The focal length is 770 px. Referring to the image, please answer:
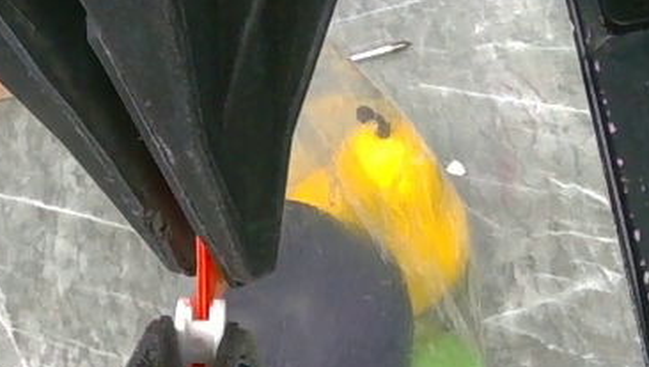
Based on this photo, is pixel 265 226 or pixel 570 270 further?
pixel 570 270

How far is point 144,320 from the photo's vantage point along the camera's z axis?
1.395ft

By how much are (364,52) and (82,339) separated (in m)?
0.238

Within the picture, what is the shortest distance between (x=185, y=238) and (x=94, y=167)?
22mm

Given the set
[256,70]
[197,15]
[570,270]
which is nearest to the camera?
[197,15]

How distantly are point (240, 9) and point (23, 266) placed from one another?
0.386 metres

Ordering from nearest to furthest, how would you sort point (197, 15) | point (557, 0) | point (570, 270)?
point (197, 15)
point (570, 270)
point (557, 0)

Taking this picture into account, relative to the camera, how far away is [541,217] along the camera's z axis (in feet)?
1.337

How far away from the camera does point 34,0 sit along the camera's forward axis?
0.110m

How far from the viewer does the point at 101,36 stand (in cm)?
10.7

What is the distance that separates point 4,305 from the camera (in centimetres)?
44.7

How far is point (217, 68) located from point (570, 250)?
313 millimetres

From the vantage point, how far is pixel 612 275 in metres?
0.387

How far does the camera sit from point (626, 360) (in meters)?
0.368

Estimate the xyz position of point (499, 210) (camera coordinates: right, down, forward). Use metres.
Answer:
(0.090, 0.015, 0.414)

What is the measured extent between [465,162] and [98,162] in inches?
12.67

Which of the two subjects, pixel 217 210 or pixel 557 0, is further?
pixel 557 0

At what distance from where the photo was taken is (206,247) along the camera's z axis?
14.1 centimetres

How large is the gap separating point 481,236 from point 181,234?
288mm

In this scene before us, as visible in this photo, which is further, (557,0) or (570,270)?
(557,0)

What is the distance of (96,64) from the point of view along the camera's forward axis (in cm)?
12.0

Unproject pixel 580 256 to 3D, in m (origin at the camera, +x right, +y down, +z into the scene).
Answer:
(0.126, 0.037, 0.394)

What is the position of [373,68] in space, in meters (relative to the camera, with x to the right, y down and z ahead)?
(0.027, -0.067, 0.468)
